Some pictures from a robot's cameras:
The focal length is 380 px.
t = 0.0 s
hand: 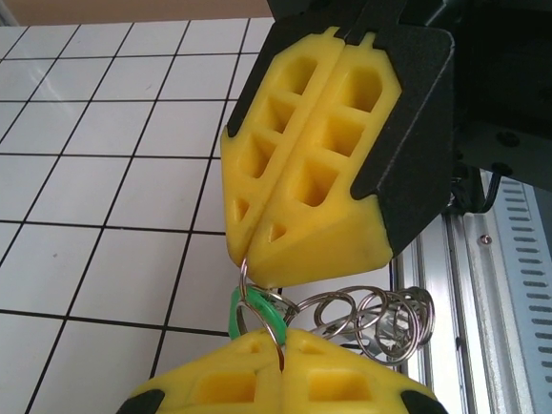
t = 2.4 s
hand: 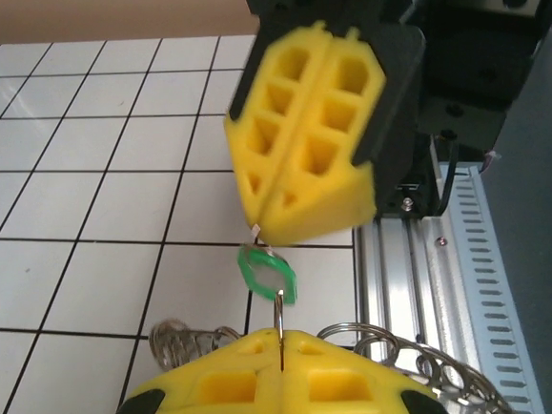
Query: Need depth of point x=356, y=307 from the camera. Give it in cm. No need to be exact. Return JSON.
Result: {"estimate_cm": 34}
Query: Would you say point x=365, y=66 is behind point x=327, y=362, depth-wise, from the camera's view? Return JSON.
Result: {"estimate": true}
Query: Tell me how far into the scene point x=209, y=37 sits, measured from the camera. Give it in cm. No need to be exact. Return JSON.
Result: {"estimate_cm": 62}
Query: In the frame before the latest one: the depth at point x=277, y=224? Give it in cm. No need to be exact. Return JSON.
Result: {"estimate_cm": 9}
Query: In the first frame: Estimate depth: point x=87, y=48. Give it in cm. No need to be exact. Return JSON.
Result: {"estimate_cm": 60}
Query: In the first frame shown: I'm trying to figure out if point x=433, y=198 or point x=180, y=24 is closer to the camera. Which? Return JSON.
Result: {"estimate": "point x=433, y=198"}
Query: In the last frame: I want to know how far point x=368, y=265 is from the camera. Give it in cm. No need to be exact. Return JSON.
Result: {"estimate_cm": 36}
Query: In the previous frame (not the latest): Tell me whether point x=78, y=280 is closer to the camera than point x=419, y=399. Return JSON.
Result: {"estimate": false}
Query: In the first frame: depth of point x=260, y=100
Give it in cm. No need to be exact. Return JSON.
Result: {"estimate_cm": 10}
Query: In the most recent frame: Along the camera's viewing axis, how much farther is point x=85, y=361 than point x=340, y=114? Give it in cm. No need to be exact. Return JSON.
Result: {"estimate_cm": 22}
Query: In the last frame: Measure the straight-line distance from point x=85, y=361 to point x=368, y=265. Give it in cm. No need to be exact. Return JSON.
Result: {"estimate_cm": 28}
